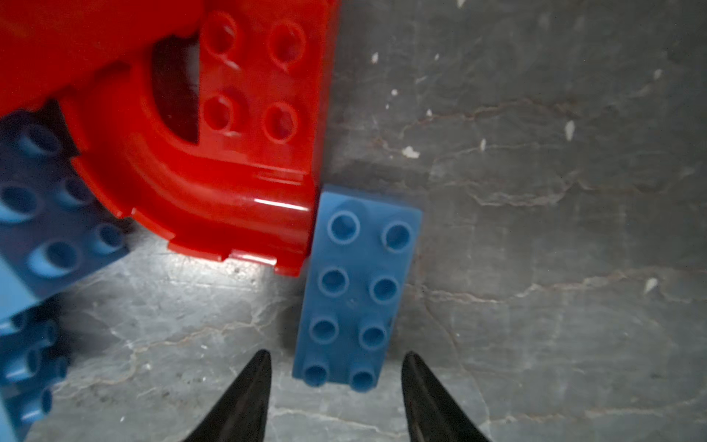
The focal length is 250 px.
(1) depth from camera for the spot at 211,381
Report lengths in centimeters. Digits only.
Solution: 10.8
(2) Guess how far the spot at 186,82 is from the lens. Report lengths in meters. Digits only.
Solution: 0.080
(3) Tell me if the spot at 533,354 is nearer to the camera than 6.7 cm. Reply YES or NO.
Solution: NO.
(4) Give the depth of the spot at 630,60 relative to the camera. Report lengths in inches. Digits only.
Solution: 3.4
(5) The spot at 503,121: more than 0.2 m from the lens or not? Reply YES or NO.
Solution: NO.
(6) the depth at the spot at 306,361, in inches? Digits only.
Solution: 3.4
